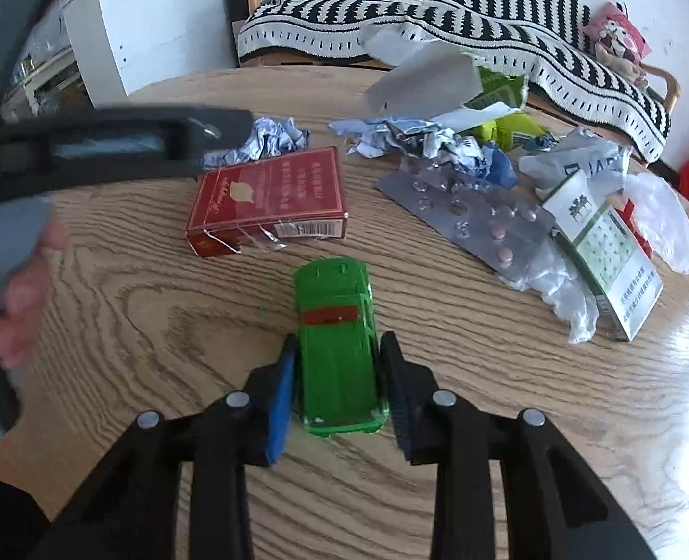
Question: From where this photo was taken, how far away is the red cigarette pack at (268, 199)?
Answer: 15.2 centimetres

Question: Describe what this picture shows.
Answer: A gripper's two dark jaws are on either side of a green toy vehicle on a wood-grain table, with a red box, a pill blister pack and assorted packaging behind it and a patterned seat cover in the background.

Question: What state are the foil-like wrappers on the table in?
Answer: Crumpled up

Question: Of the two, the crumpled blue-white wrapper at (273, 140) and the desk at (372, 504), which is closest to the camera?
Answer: the desk

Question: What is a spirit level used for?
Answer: It is used to check whether a surface is perfectly horizontal or vertical.

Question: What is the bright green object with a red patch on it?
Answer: It is a small toy car.

